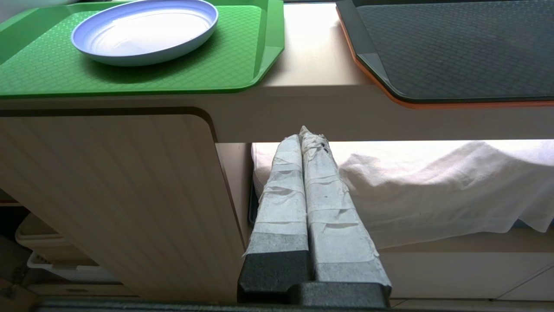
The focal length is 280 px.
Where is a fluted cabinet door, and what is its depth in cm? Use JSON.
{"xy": [108, 195], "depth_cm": 49.3}
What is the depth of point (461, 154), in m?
0.600
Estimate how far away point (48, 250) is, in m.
0.805
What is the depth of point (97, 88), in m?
0.326
